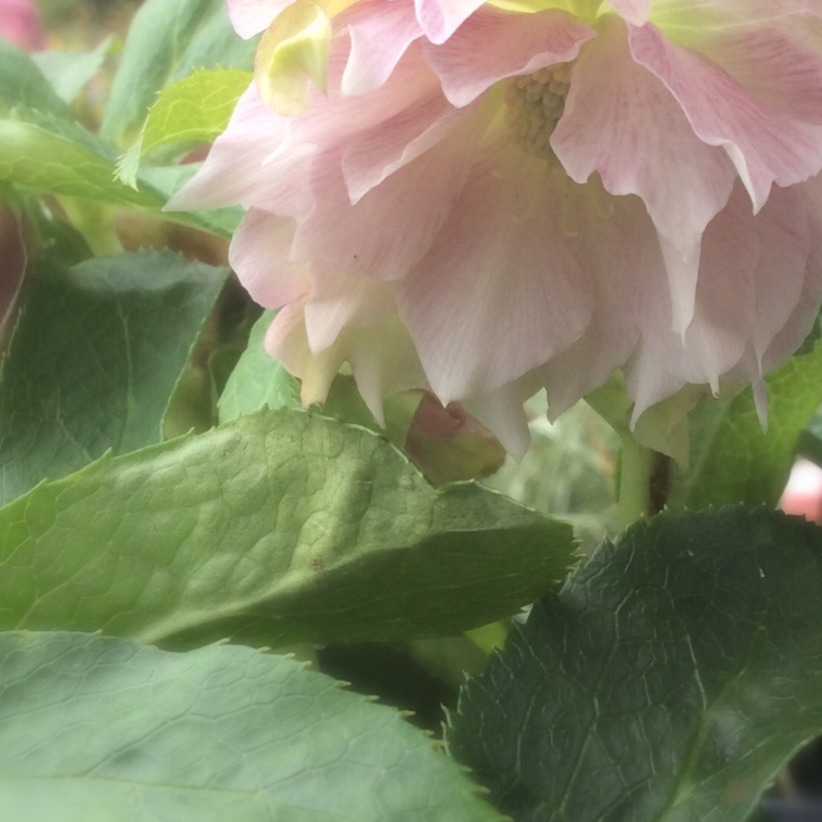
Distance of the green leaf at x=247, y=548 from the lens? Roughly 175 millimeters.
